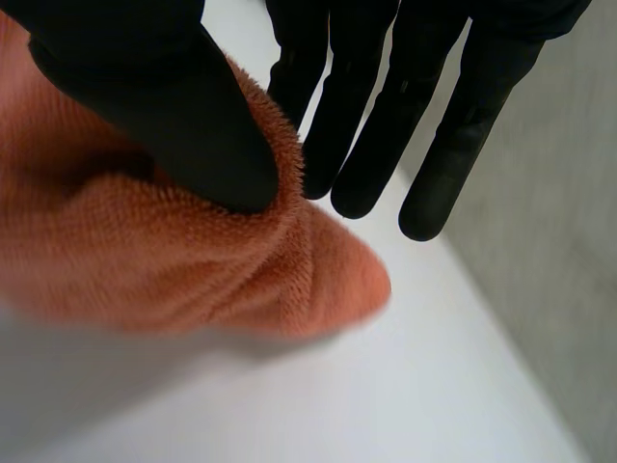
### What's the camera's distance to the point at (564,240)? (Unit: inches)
Approx. 21.6 inches

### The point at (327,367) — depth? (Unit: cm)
Approx. 24.8 centimeters

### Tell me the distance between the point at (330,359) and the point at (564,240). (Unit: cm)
Approx. 47.1 centimeters

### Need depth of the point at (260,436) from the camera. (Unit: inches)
Approx. 7.3 inches

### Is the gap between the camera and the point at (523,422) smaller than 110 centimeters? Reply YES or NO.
YES

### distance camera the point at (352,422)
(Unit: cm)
Approx. 23.7 centimeters

